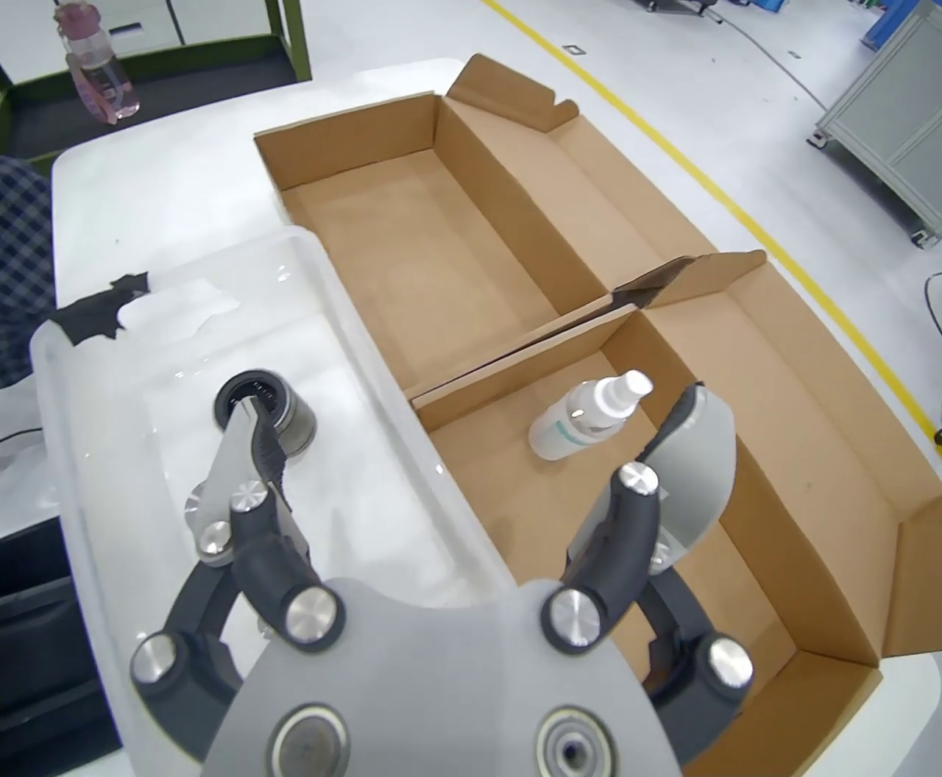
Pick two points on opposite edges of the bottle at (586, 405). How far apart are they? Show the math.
Actual span ≈ 4.0 cm
Opposite edges: (578, 385), (602, 440)
Apparent span = √((602 − 578)² + (440 − 385)²) = 60 px
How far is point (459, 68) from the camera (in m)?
0.518
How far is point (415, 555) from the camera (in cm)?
26.6
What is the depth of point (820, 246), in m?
1.424
